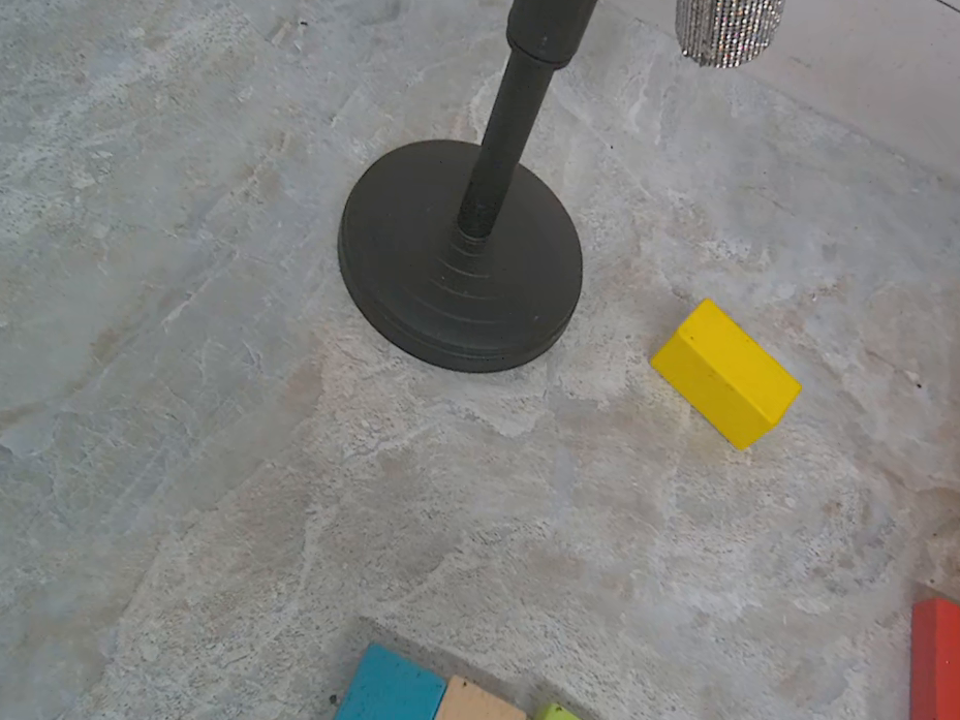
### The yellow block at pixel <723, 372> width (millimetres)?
36

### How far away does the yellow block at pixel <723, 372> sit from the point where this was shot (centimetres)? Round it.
30

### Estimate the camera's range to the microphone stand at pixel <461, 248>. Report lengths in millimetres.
293

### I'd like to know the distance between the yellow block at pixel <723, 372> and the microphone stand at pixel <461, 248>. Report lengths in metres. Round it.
0.12

